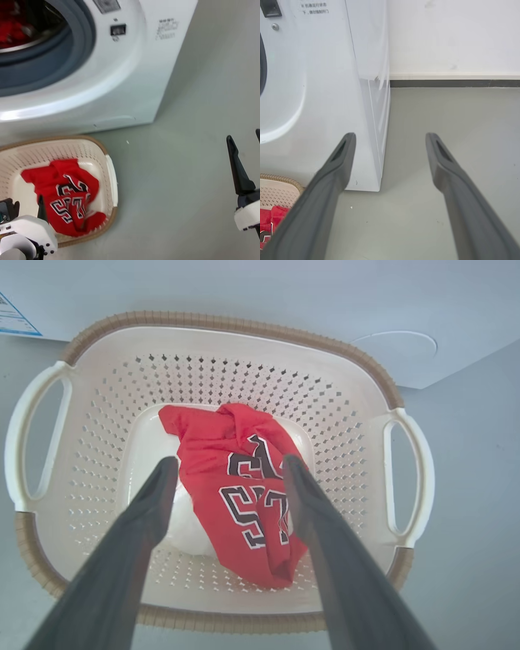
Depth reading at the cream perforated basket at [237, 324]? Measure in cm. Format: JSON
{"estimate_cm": 23.4}

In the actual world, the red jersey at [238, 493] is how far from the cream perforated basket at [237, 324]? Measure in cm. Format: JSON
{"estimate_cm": 15.4}

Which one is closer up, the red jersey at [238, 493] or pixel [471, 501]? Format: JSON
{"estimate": "red jersey at [238, 493]"}

